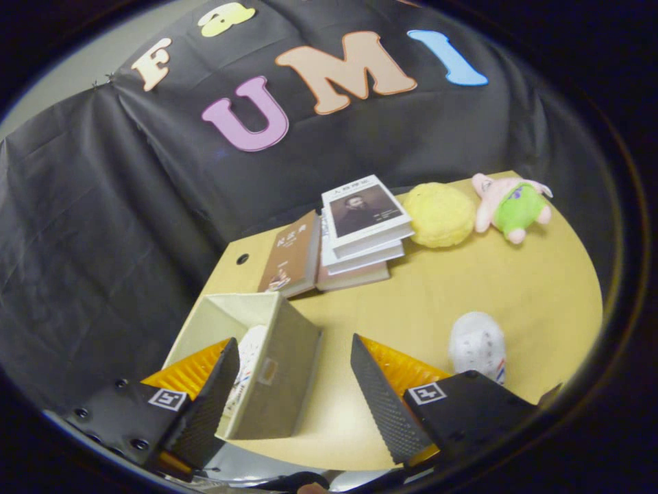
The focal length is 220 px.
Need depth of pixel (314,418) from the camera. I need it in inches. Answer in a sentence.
Pixel (314,418) has a depth from the camera of 11.0 in.
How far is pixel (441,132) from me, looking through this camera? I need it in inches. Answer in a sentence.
The camera is separated from pixel (441,132) by 23.8 in.
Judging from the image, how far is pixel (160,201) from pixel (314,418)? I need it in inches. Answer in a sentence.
As the crow flies, pixel (160,201) to pixel (314,418) is 42.1 in.
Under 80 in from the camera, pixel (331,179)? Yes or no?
yes
